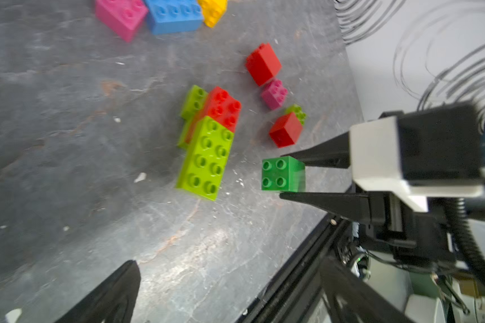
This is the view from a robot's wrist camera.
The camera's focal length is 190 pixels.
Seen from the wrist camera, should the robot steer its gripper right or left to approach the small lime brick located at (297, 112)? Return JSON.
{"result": "right"}
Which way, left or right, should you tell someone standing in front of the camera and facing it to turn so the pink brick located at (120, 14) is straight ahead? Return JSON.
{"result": "right"}
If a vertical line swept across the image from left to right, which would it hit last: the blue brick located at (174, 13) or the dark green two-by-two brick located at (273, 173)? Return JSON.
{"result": "the dark green two-by-two brick"}
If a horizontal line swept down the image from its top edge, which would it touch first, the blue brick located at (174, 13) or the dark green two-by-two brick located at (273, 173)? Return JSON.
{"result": "the blue brick"}
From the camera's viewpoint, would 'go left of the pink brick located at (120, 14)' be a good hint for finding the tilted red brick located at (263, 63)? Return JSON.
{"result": "no"}
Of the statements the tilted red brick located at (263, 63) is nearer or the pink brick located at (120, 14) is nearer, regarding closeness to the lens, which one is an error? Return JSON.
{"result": "the tilted red brick is nearer"}
